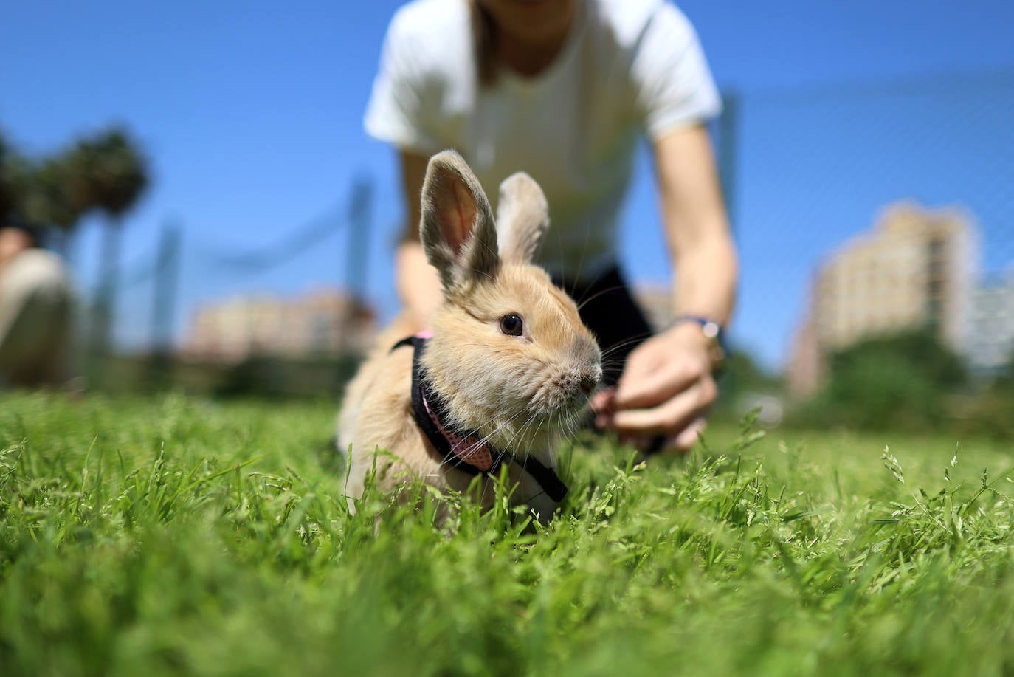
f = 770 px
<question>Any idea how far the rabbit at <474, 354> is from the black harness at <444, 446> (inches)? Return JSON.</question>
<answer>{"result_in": 2.0}</answer>
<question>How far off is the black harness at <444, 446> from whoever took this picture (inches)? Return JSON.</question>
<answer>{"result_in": 16.1}</answer>
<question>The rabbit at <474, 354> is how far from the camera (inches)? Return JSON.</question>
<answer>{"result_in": 16.2}</answer>
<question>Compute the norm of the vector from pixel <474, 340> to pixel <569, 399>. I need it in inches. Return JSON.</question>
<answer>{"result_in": 2.4}</answer>
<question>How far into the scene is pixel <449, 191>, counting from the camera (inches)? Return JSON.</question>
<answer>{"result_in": 17.4}</answer>
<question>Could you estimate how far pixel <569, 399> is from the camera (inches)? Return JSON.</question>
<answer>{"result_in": 15.9}</answer>
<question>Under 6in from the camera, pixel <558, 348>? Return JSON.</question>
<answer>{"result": false}</answer>
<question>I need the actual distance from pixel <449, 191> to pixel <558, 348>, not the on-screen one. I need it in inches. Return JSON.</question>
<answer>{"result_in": 4.4}</answer>
